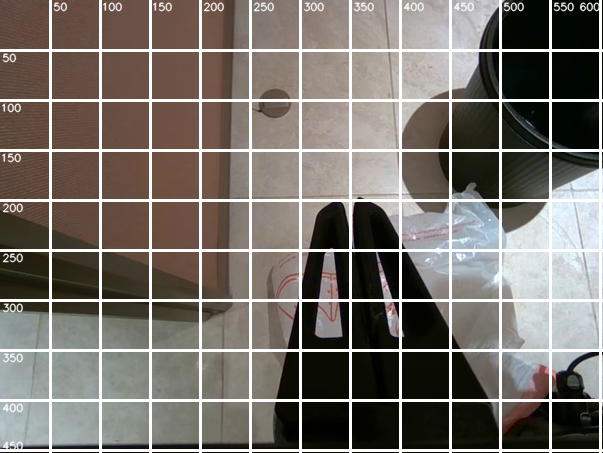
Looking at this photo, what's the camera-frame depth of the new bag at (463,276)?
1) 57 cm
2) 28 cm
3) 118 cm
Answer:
1) 57 cm
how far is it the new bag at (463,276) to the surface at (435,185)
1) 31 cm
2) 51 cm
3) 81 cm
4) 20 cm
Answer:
4) 20 cm
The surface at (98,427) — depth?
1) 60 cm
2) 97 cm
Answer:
1) 60 cm
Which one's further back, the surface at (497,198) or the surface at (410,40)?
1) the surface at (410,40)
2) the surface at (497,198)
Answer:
1) the surface at (410,40)
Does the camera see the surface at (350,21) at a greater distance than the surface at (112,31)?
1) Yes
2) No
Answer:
1) Yes
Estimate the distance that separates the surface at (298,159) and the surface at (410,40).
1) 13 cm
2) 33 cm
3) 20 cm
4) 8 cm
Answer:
2) 33 cm
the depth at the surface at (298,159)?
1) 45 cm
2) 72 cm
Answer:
2) 72 cm
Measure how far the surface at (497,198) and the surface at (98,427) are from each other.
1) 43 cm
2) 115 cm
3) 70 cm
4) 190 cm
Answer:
3) 70 cm
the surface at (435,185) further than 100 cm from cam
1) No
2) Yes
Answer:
1) No
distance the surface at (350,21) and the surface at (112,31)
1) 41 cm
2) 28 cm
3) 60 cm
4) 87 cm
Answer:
3) 60 cm
